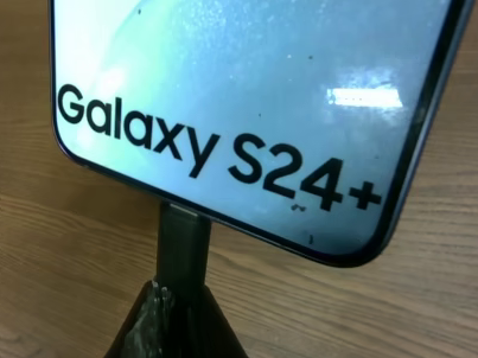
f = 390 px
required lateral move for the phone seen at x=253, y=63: Right.
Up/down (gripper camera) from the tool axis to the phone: Up.
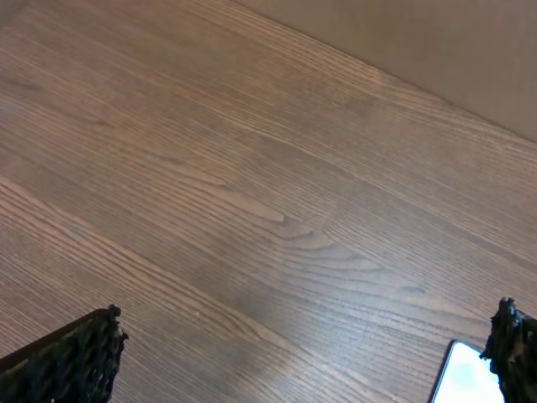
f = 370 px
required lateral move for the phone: Right.
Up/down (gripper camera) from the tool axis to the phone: Down.
